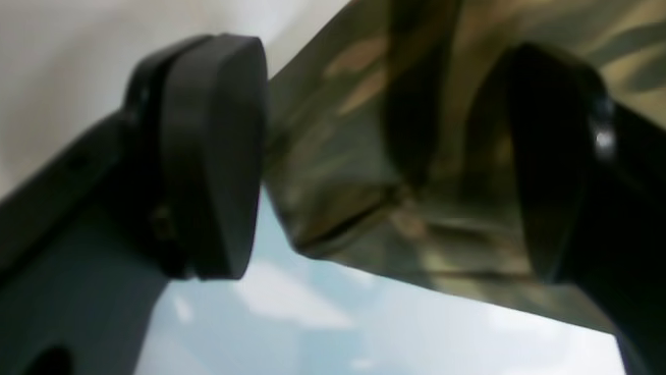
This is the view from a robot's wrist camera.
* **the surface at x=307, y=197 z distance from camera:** 5.7 inches
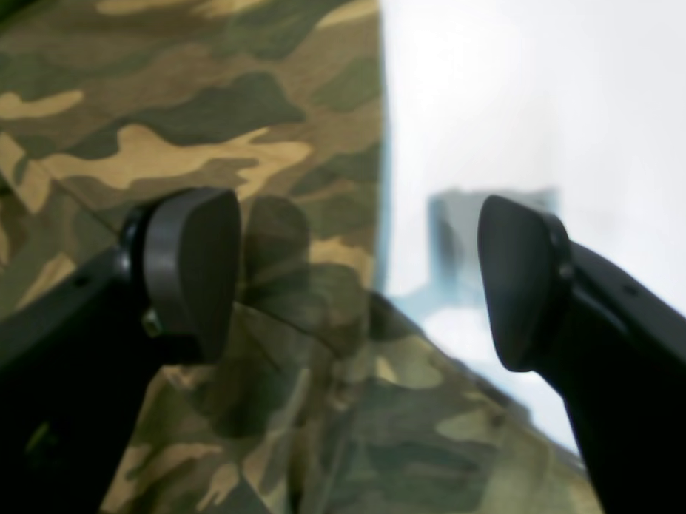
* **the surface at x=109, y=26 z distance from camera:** 5.2 inches
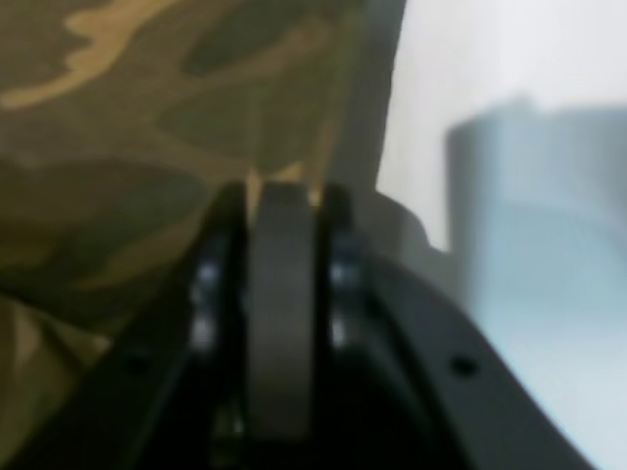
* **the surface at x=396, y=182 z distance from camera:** 4.5 inches
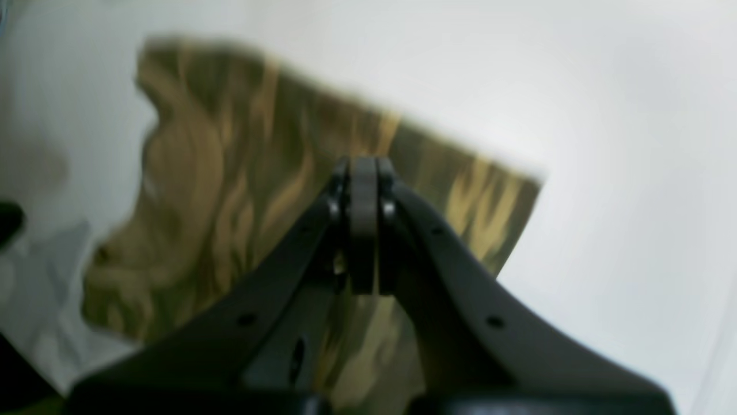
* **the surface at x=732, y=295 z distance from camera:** 6.0 inches
